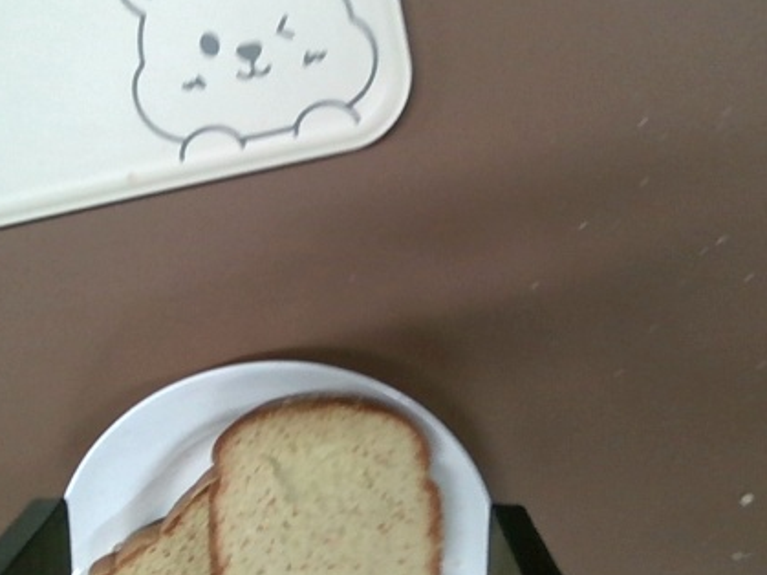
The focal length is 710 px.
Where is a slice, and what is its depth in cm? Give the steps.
Location: (324, 508)
Endpoints: (211, 551), (439, 536)
Apparent size = √((439 − 211)² + (551 − 536)²) = 228 px
Actual size ≈ 10.8 cm
Depth = focal length × actual size ÷ apparent size = 710 × 10.8 ÷ 228 = 33.6 cm
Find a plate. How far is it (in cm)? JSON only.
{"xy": [151, 456], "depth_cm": 35.4}
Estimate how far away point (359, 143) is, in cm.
34.0
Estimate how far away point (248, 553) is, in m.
0.328
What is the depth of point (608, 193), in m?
0.355
